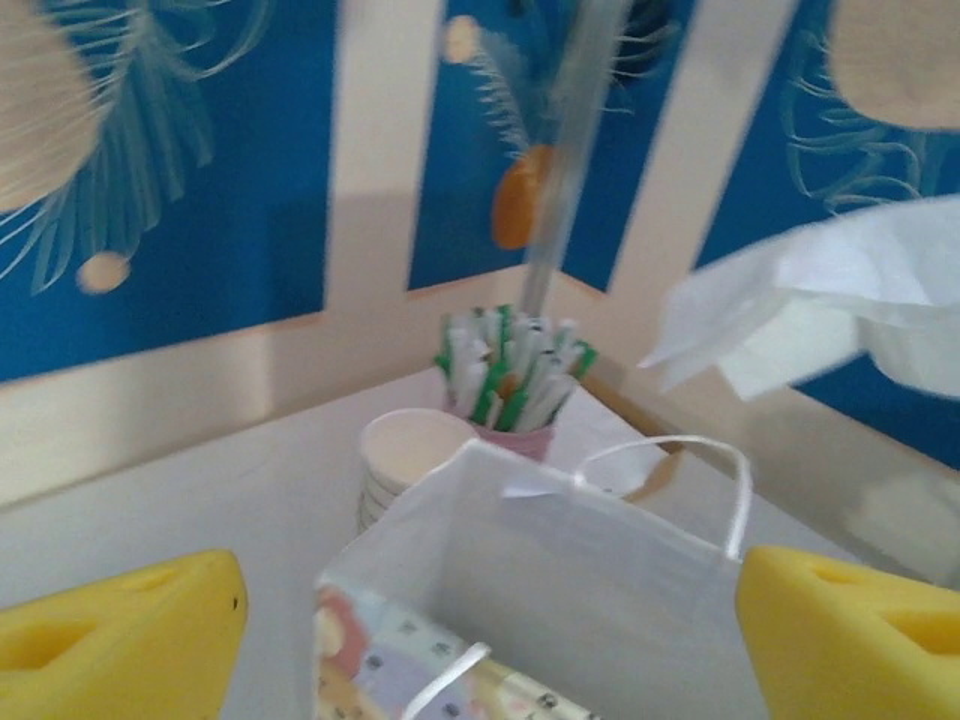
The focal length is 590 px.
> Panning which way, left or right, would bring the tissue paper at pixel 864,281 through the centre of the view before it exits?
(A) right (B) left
A
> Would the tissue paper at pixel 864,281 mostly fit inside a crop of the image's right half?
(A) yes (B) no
A
